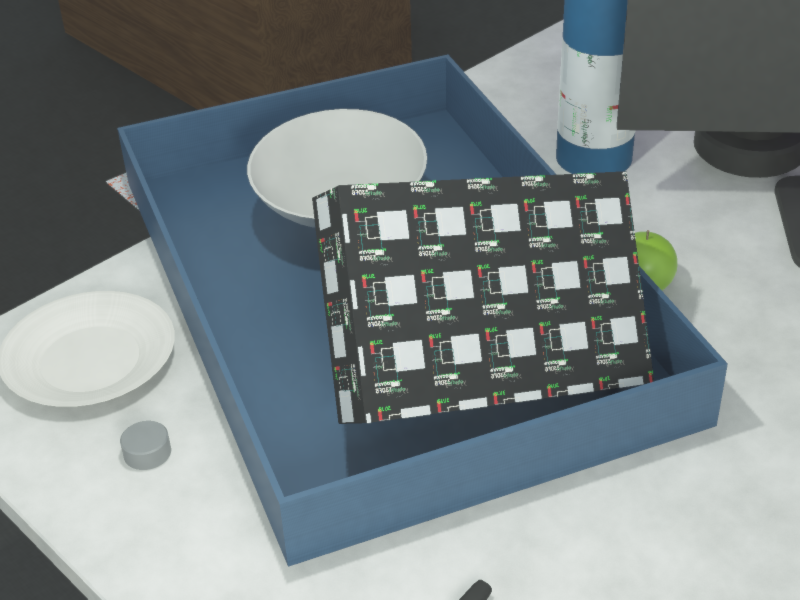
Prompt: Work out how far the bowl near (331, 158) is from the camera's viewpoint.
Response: 1.4 m.

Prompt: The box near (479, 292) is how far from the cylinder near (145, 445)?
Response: 0.3 m.

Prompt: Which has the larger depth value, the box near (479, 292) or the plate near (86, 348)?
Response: The plate.

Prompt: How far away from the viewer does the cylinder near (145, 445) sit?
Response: 1.1 m.

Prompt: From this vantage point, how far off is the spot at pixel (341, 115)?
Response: 1.4 m.

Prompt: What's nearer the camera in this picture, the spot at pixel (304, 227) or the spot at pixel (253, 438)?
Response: The spot at pixel (253, 438).

